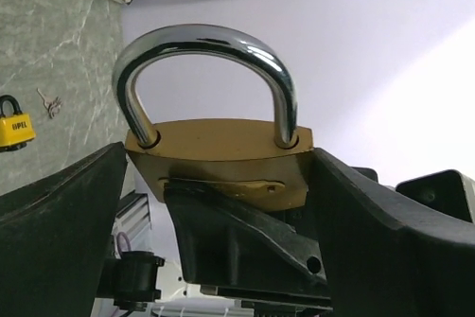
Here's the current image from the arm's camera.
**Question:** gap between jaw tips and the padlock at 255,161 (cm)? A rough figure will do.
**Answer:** 3 cm

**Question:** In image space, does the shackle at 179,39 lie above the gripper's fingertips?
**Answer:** yes

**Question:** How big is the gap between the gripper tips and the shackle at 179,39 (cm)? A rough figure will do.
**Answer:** 7 cm

